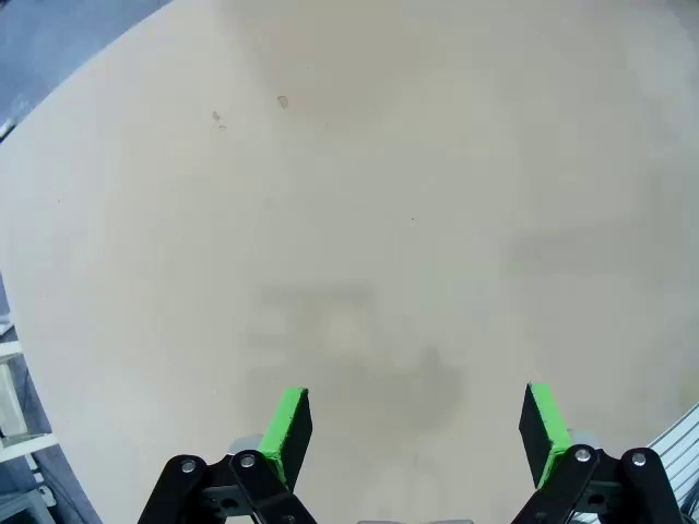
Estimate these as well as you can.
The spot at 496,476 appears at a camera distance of 10.5in.
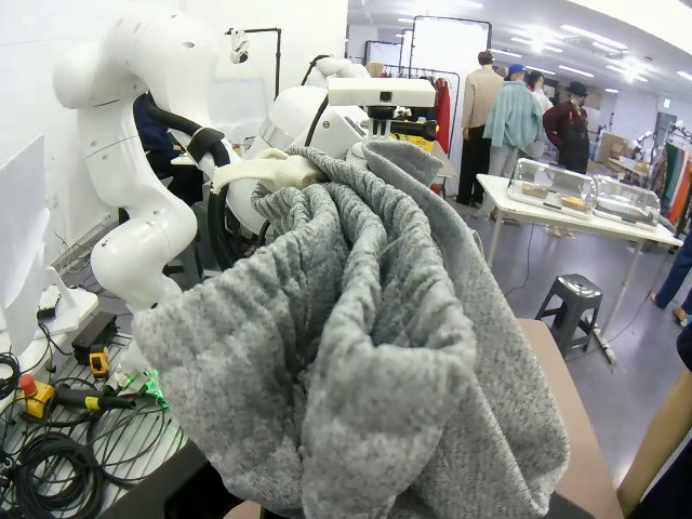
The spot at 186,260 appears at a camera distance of 82.3in.
